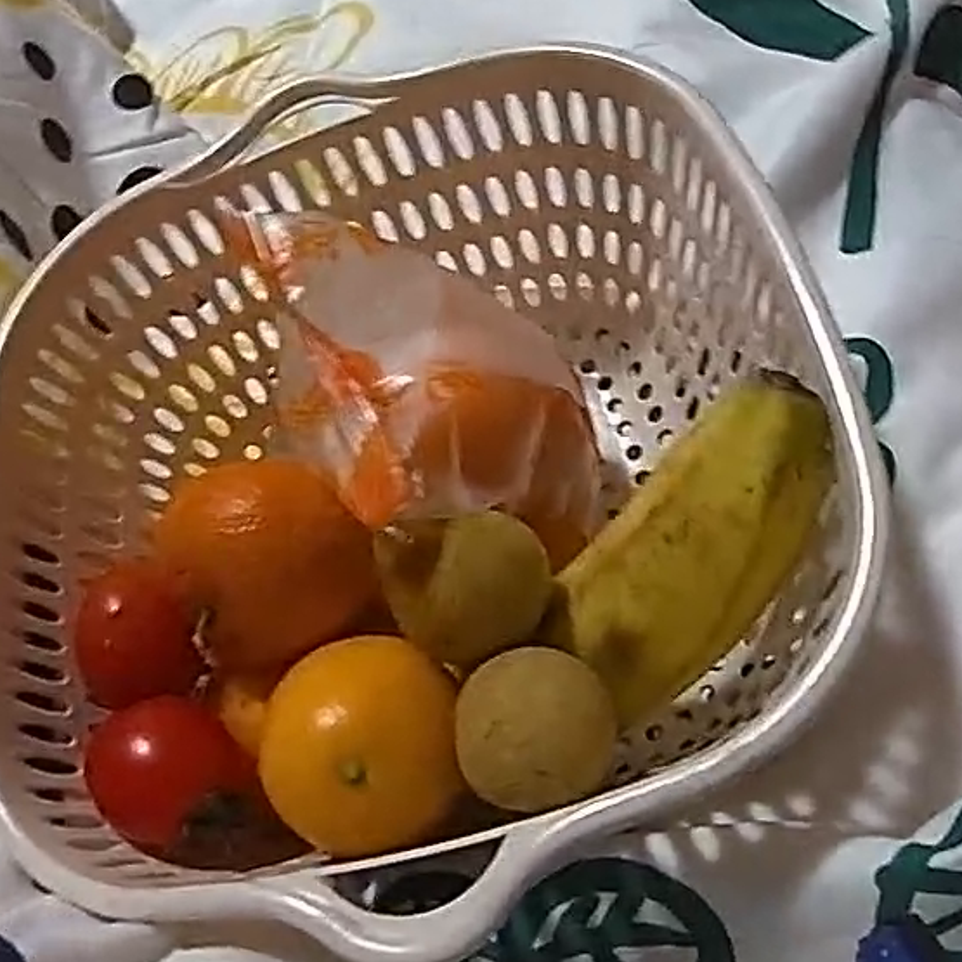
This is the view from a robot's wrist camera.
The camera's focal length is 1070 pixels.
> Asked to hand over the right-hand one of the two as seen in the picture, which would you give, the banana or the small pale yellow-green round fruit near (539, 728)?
the banana
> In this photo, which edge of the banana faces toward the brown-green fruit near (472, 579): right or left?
left
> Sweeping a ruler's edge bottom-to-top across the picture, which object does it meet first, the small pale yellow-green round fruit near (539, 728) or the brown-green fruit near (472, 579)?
the small pale yellow-green round fruit
